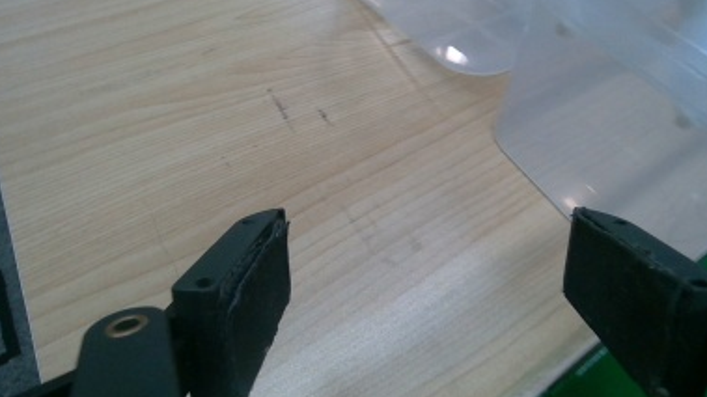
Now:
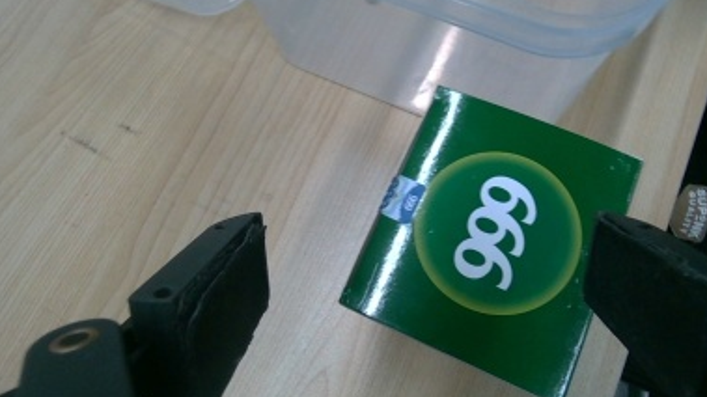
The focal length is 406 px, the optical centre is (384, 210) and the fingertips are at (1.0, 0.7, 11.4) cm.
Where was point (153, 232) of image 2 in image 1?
[291, 211]
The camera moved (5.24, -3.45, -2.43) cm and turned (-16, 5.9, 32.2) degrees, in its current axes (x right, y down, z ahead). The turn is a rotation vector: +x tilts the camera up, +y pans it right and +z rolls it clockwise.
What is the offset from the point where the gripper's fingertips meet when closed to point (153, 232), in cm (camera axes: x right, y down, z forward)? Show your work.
Same point in image 1: (291, 211)
Lens distortion: small
Corrected for the turn = (291, 211) rotated by (16, -5.9, -32.2) degrees = (229, 164)
Disparity in x = 229 - 153 = 76 px
Pixels from centre = 229 - 384 = -155 px
Depth = (focal length * move right - pixels from centre * move ahead) / disparity = (406 * 5.24 - (-155) * (-2.43)) / 76 = (2127.44 - 376.65) / 76 = 1750.79 / 76 = 23.0 cm
Right of the camera = (x - centre x) * depth / focal length = (153 - 384) * 23.0 / 406 = -13.1 cm
Down from the camera = (y - centre y) * depth / focal length = (232 - 210) * 23.0 / 406 = 1.2 cm
From the fingertips = (right, down, depth) - fingertips = (-13.1, 1.2, 23.0) - (1.0, 0.7, 11.4) = (-14.1, 0.5, 11.6) cm
Would closing now pinch that exact spot? no
